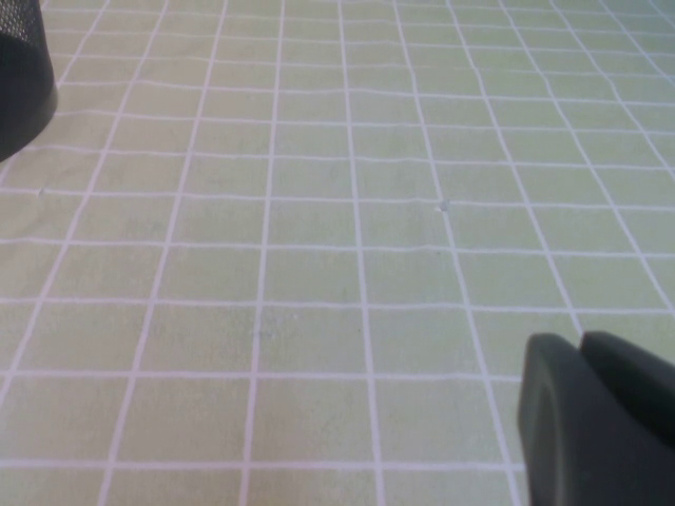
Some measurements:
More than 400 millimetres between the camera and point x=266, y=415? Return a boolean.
False

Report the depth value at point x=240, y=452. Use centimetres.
It's about 24.9 centimetres away.

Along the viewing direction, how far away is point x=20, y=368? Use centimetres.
That's 27.2 centimetres.

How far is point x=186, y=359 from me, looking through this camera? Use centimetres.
It's 28.0 centimetres away.

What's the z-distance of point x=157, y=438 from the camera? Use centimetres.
The camera is 25.2 centimetres from point x=157, y=438.

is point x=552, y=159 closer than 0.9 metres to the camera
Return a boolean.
True

